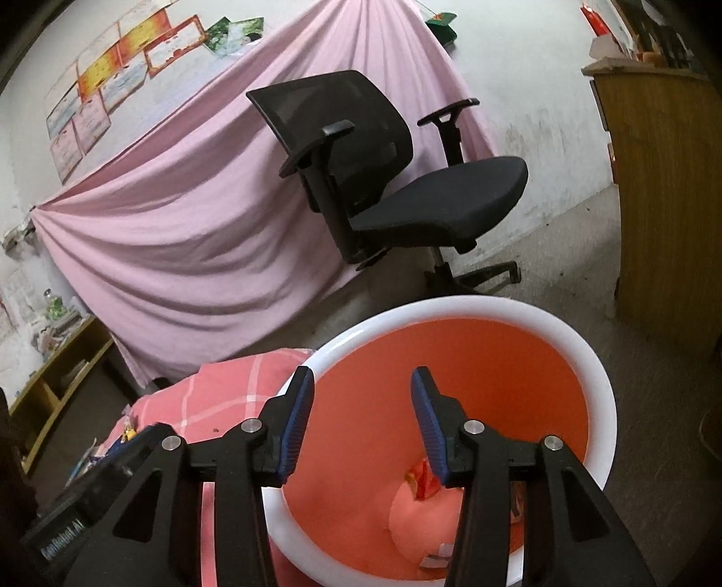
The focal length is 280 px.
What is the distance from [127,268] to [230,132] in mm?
644

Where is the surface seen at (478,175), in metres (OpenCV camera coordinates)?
(0.284, -0.299, 0.567)

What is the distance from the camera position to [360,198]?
0.82 meters

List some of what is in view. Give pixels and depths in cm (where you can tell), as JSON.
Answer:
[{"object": "pink checked cloth", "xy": [235, 384], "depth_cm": 28.3}, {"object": "black office chair", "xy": [406, 190]}, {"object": "wooden cabinet", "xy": [668, 181]}]

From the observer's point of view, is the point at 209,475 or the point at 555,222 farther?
the point at 555,222

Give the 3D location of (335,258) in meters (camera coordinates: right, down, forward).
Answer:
(-0.081, -0.153, 0.989)

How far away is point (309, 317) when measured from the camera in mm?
1117

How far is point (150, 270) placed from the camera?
0.83 meters

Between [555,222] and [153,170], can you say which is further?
[555,222]

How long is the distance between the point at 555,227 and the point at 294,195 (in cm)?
126.0

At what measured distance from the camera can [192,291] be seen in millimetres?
900

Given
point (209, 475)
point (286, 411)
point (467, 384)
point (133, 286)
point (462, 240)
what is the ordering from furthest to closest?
point (133, 286) → point (462, 240) → point (467, 384) → point (286, 411) → point (209, 475)

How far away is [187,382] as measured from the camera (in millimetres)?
320

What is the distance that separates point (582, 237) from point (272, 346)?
1519 mm

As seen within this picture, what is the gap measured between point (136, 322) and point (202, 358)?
1.083 feet

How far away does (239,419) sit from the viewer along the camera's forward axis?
0.23m

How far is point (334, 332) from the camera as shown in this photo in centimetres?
117.0

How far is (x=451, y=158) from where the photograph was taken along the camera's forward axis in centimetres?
77.5
